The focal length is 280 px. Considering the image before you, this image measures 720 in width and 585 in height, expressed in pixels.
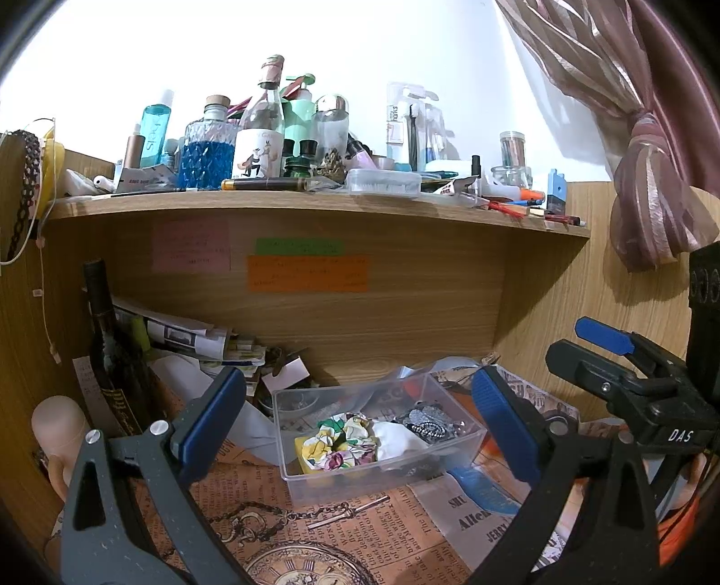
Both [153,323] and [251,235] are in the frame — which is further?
[251,235]

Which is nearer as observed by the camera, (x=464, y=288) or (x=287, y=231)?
(x=287, y=231)

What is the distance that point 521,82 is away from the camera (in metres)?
0.440

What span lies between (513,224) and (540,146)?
358mm

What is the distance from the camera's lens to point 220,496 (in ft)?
0.783

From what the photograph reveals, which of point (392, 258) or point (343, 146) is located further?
point (392, 258)

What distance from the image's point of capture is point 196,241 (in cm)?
39.4

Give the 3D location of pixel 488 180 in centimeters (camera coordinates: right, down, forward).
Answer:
(17.4, -15.0, 32.5)

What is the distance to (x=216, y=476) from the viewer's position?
267mm

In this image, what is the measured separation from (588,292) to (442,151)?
0.352 metres

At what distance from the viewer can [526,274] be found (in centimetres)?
49.4

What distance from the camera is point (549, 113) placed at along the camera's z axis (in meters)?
0.397

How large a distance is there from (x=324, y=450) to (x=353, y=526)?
0.333 ft

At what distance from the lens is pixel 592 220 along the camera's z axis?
326 millimetres

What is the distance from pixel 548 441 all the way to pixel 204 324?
1.383 feet

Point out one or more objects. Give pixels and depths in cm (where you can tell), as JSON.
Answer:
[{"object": "floral yellow scrunchie", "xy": [342, 444], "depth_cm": 29.8}, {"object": "clear plastic box", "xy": [315, 478]}, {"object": "cluttered shelf", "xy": [315, 207], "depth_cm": 22.8}, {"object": "dark wine bottle", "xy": [111, 342]}, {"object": "blue comb", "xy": [484, 491], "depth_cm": 26.8}]

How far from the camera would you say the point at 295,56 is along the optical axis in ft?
1.195

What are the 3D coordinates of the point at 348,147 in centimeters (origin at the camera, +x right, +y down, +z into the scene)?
(-1.6, -20.0, 34.5)
